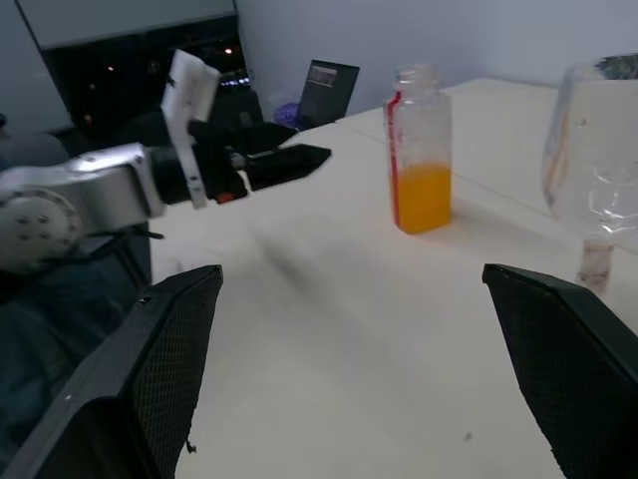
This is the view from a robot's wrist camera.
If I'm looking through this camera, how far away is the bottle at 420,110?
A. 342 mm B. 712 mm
A
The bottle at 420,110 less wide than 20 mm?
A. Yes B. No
B
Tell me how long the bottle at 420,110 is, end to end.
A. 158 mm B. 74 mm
A
